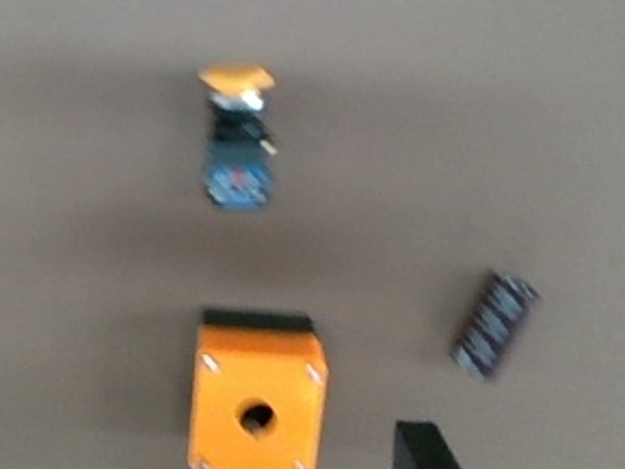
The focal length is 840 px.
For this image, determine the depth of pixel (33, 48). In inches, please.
18.5
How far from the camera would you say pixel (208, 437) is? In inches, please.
19.6
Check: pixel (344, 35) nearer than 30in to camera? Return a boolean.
true
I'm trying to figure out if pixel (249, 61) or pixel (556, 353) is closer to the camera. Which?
pixel (249, 61)
